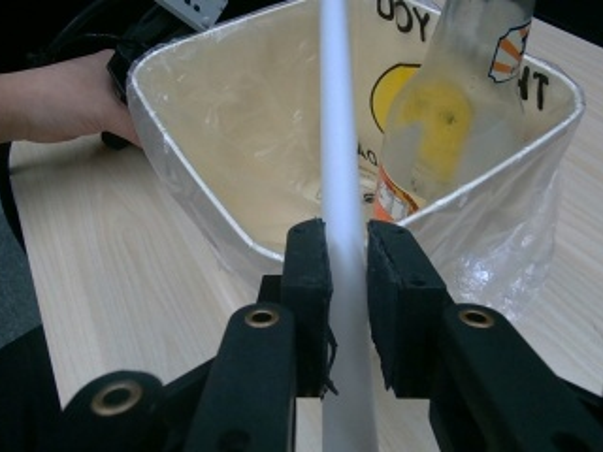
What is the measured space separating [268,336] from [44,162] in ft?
1.294

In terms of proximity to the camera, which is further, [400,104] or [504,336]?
[400,104]

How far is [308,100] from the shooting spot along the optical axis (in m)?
0.274

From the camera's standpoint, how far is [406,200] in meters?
0.207

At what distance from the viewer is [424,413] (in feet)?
0.744

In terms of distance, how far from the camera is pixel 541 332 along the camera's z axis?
250mm

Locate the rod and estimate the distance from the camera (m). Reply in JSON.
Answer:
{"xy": [338, 142], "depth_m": 0.141}

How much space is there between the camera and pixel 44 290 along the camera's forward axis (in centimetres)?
29.1

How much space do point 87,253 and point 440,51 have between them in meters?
0.277

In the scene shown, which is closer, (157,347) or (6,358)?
(157,347)

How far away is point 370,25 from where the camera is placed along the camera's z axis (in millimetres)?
249

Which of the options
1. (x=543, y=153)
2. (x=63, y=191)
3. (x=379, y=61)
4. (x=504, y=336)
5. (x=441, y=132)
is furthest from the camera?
(x=63, y=191)

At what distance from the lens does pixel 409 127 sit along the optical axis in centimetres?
18.6

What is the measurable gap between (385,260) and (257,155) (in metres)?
0.207

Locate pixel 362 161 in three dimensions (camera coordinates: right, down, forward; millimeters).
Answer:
(49, -52, 325)

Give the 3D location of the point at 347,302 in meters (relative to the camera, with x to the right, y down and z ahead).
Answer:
(0.011, 0.019, 0.100)

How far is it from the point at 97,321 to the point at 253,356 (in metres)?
0.253

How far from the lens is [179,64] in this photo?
212 mm
